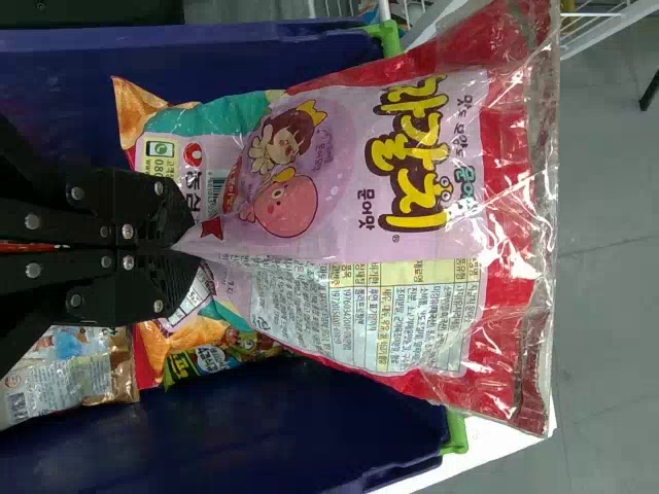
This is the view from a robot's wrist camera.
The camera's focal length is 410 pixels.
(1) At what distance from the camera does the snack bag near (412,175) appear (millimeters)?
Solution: 127 mm
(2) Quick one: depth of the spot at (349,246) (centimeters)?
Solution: 12.7 cm
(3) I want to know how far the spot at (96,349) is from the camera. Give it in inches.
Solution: 11.3 in
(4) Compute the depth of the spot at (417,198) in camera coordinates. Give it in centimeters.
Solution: 12.6 cm
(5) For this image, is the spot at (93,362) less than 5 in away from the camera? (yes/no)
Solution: no
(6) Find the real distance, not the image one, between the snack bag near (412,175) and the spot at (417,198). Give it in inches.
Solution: 0.3 in
